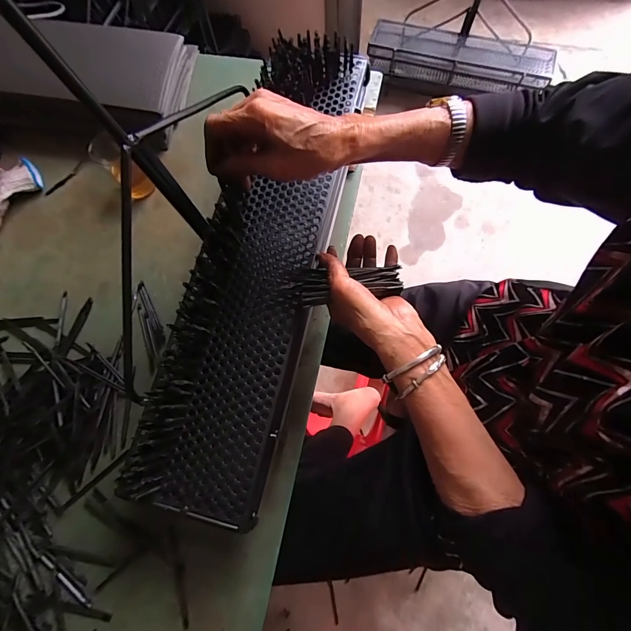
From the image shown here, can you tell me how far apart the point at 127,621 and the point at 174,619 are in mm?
56

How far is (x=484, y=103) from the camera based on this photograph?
320 millimetres

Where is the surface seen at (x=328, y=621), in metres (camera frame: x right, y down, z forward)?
(0.036, 0.824, 0.887)

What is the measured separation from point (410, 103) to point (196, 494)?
4.822 ft

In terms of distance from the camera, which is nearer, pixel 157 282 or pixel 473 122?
pixel 473 122

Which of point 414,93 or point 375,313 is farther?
point 414,93

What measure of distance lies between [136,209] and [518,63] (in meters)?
1.27

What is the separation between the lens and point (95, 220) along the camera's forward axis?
0.53 metres

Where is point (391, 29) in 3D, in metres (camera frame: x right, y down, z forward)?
(0.274, -1.026, 1.183)

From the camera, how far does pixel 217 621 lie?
390mm

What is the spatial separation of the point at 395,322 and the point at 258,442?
0.19 meters

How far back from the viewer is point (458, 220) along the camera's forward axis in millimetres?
1127

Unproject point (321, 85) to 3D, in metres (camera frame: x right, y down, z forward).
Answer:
(0.008, -0.310, 0.443)

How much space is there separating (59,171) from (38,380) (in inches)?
14.21

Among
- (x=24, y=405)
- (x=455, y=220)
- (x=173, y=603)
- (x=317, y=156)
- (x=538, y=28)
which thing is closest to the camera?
(x=317, y=156)

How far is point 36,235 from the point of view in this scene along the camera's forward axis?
54.1cm

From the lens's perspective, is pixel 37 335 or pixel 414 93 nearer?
pixel 37 335

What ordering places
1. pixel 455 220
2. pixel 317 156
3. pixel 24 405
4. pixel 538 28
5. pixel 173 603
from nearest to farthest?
pixel 317 156 < pixel 173 603 < pixel 24 405 < pixel 455 220 < pixel 538 28

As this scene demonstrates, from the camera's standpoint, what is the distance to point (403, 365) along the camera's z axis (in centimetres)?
28.4

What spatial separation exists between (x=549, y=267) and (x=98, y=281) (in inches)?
46.09

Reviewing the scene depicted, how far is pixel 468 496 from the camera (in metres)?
0.27

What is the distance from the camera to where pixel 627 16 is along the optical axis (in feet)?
4.08

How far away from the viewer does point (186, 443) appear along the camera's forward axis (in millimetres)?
355
